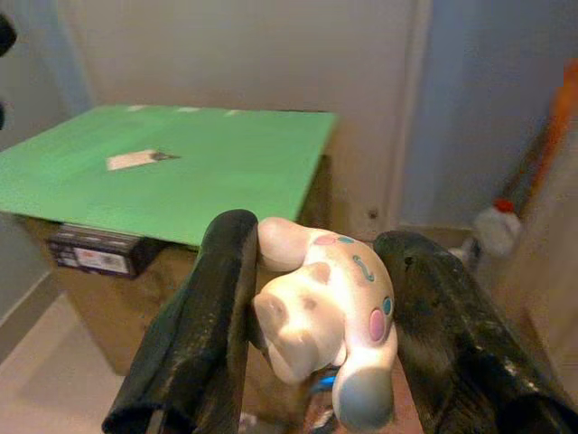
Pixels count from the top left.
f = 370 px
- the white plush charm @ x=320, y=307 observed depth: 3.0 inches
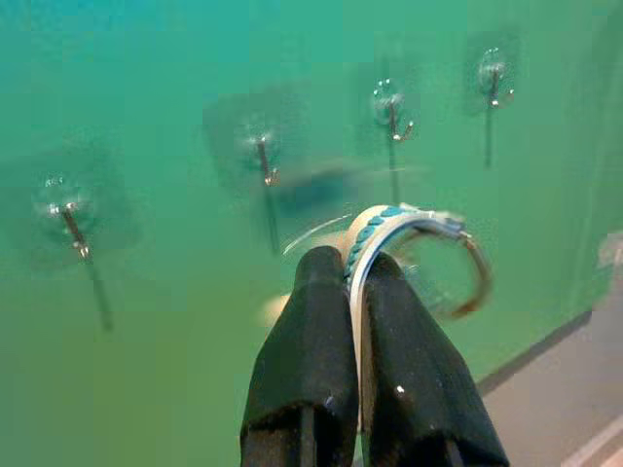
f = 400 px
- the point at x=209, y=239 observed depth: 8.3 inches
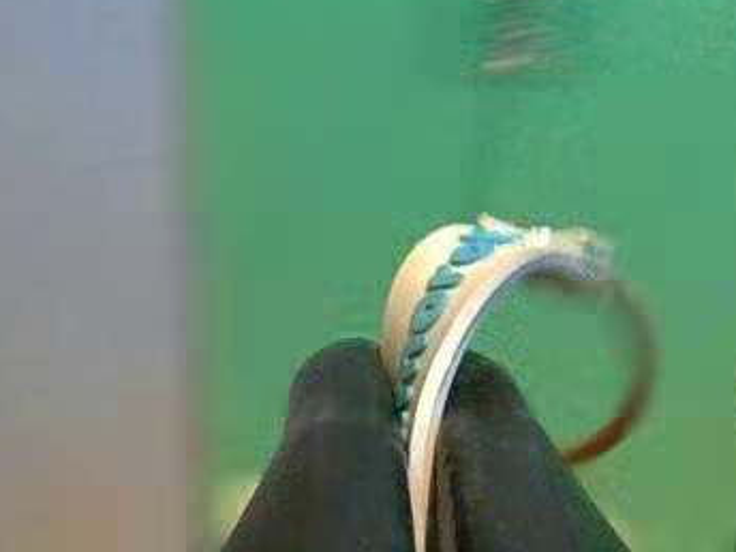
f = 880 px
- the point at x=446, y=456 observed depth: 2.9 inches
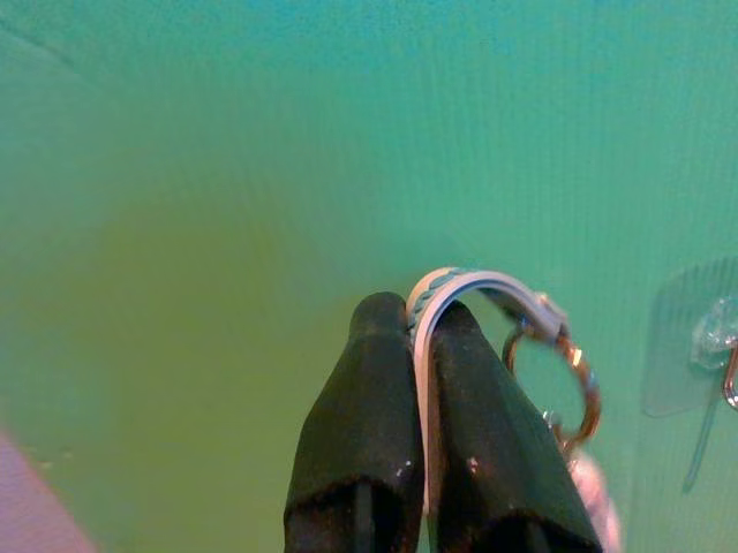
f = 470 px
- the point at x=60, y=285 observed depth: 4.0 inches
